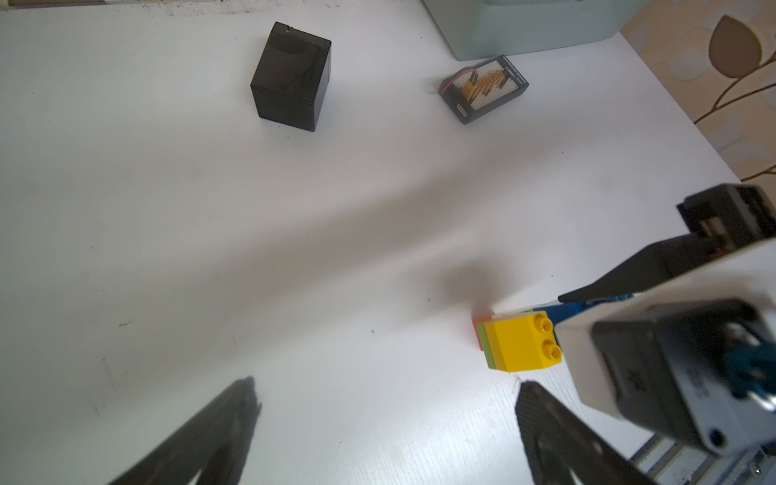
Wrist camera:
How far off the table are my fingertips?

The tips are 181 millimetres up.

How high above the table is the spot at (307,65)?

Its height is 47 millimetres.

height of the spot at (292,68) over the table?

It's 46 millimetres up.

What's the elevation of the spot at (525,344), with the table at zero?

It's 108 millimetres up.

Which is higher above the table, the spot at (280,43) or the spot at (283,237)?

The spot at (280,43) is higher.

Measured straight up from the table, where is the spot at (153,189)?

Its height is 0 millimetres.

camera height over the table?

The camera is at 286 millimetres.

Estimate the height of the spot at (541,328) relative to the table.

Its height is 117 millimetres.

